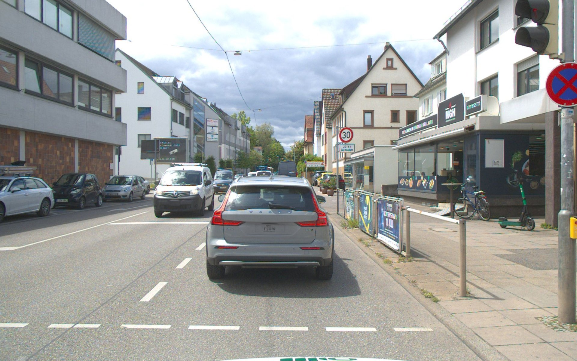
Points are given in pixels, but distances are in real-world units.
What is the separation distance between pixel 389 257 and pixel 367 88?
40.8m

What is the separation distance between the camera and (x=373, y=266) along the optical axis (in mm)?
8253

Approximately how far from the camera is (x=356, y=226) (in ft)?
44.9

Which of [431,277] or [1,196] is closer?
[431,277]

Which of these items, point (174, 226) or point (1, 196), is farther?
point (1, 196)

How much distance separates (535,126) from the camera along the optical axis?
1562 cm

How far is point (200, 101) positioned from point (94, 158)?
41.2 m

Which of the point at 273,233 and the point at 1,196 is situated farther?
the point at 1,196

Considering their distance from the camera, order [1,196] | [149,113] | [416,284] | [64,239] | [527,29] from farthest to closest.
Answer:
[149,113]
[1,196]
[64,239]
[416,284]
[527,29]

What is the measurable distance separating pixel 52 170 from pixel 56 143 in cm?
154

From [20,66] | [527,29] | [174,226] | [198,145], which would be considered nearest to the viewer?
[527,29]

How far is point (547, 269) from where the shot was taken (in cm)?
737

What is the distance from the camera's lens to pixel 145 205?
83.4 ft

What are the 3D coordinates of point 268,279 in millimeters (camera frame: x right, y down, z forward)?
(-354, 1407, 7014)

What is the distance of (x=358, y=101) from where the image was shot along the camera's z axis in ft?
158

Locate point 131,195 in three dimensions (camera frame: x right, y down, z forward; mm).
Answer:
(-9216, 959, 27706)

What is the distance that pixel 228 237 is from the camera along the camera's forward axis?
6256 millimetres

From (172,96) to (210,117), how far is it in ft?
38.3

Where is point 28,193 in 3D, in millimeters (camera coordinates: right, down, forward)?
(-9246, 533, 16946)

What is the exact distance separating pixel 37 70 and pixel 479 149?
22035 mm

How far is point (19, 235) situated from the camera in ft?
41.5

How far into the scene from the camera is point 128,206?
24029 mm

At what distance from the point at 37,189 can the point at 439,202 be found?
51.1ft
